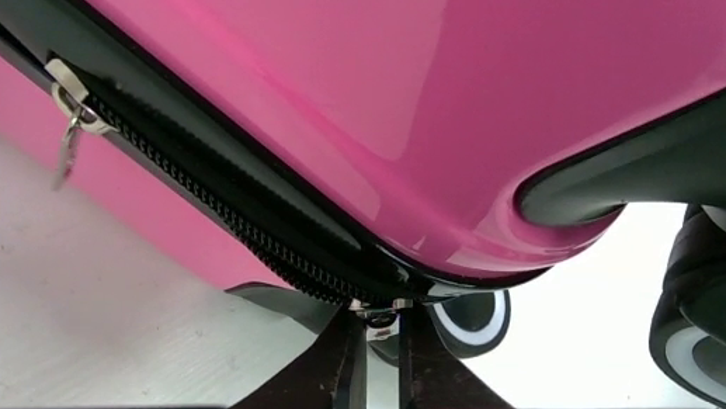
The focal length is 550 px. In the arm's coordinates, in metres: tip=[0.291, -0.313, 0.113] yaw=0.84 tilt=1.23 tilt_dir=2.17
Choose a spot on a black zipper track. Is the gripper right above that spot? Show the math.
Black zipper track: pixel (295, 269)
Going straight down, the gripper lands at: (388, 312)
Gap right in the picture ≈ -0.033 m
Gap up in the picture ≈ 0.004 m
Picture right, in the arm's axes = (cos(yaw), sin(yaw)) = (cos(0.84), sin(0.84)) = (0.667, 0.745)
Picture up, in the arm's axes = (-sin(yaw), cos(yaw)) = (-0.745, 0.667)
Move = gap right × picture right + gap up × picture up = -0.033 × (0.667, 0.745) + 0.004 × (-0.745, 0.667) = (-0.025, -0.022) m
Goal = tip + move = (0.291, -0.313) + (-0.025, -0.022) = (0.266, -0.335) m
Distance to move = √((-0.025)² + (-0.022)²) = 0.033 m
Lined up (within 0.02 m)? 0.033 ≥ 0.02, so no
